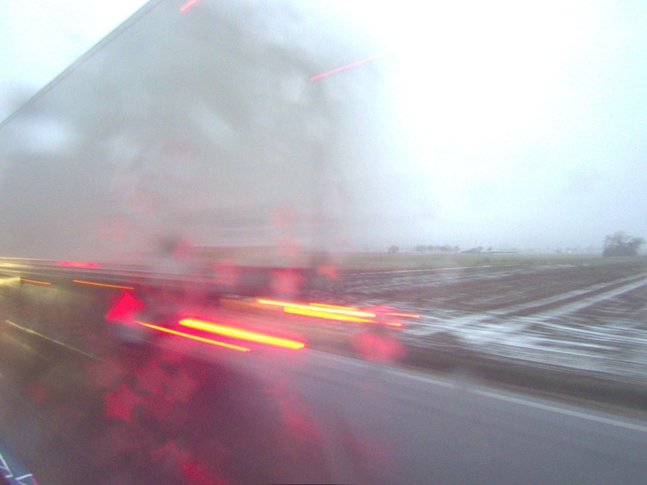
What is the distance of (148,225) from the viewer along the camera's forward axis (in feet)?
12.3

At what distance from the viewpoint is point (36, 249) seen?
19.8 ft

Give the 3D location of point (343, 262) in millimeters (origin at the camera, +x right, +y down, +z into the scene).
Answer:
(115, 114, 2326)

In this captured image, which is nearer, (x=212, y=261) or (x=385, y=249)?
(x=385, y=249)

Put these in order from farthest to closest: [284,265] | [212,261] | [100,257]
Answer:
[100,257] > [212,261] > [284,265]

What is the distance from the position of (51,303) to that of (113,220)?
26.2 ft

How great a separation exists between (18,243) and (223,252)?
18.5 ft

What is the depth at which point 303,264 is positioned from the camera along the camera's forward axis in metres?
2.62

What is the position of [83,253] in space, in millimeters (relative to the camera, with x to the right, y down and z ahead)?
(-2911, 129, 4782)

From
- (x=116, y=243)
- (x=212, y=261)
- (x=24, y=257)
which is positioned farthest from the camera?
(x=24, y=257)

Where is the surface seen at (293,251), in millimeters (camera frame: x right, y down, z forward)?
(-194, 59, 2566)

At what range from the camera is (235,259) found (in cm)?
294

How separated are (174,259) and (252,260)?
0.93 meters

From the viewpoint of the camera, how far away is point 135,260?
145 inches

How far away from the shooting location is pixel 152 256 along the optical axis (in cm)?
361

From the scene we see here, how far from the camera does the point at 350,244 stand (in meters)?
2.35

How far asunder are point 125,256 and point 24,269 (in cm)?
357

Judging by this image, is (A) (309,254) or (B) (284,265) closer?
(A) (309,254)

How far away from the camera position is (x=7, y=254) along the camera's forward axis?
7139 mm

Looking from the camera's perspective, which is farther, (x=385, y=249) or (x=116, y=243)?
(x=116, y=243)

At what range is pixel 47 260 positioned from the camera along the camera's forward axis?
5.55 meters

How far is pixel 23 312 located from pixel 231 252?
7.39 meters

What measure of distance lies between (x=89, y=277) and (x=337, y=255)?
3660 millimetres
